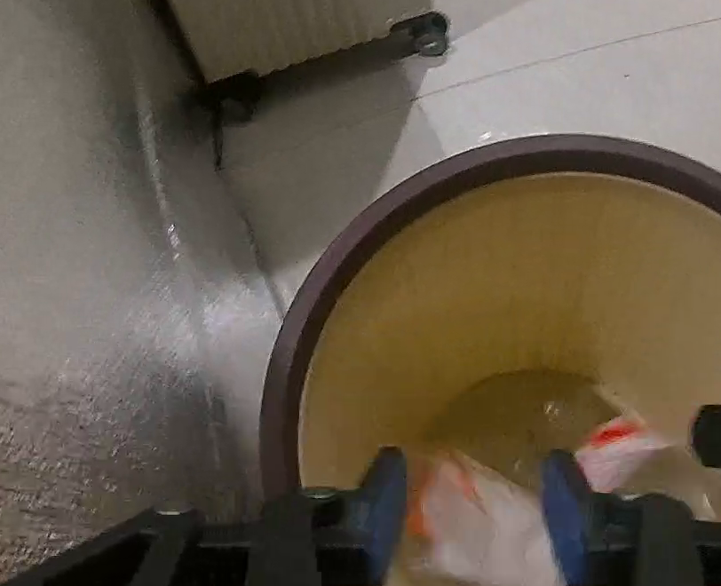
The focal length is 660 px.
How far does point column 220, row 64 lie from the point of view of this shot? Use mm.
Around 873 millimeters
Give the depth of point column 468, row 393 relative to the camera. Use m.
Around 0.499 meters
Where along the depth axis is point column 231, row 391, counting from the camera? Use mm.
Around 470 millimeters
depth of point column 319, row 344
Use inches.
Around 10.6 inches
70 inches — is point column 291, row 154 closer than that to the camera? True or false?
True
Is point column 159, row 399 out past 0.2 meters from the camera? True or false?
True
